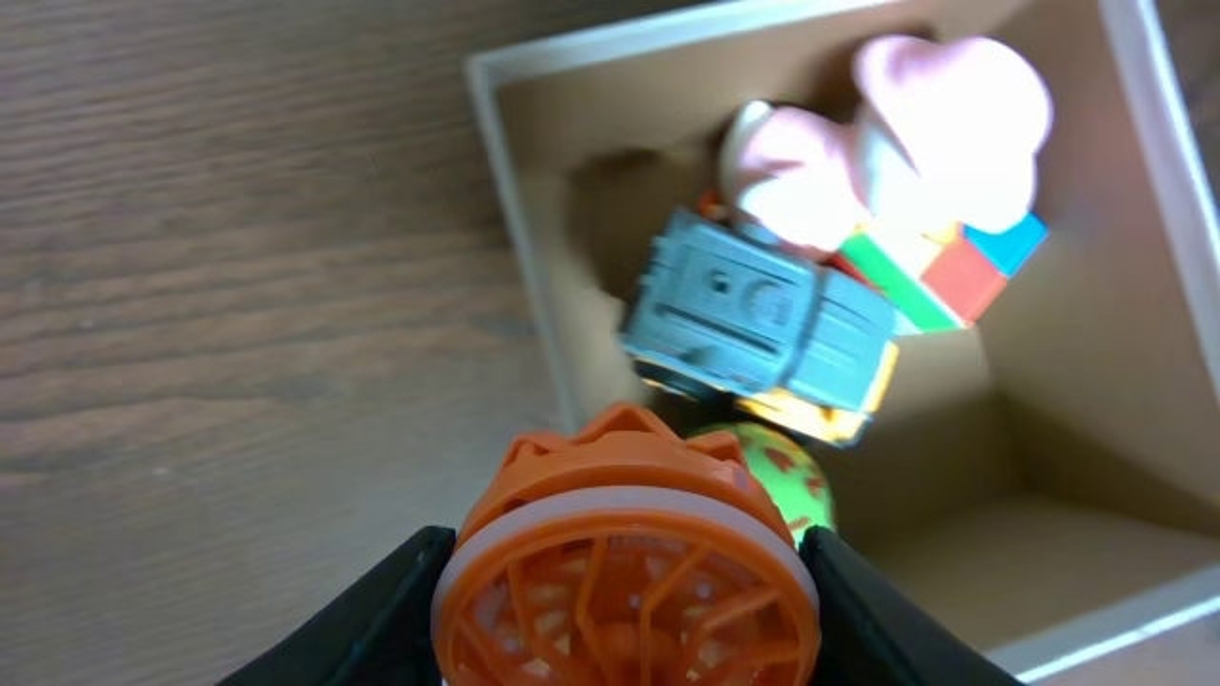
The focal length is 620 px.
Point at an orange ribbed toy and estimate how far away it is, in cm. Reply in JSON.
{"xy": [624, 580], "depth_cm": 7.6}
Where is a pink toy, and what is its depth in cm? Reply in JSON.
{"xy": [925, 168], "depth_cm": 16.9}
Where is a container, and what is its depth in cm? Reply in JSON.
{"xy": [1026, 479], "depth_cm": 26.0}
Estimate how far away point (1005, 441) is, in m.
0.265
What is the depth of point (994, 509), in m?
0.254
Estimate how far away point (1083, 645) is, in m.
0.163
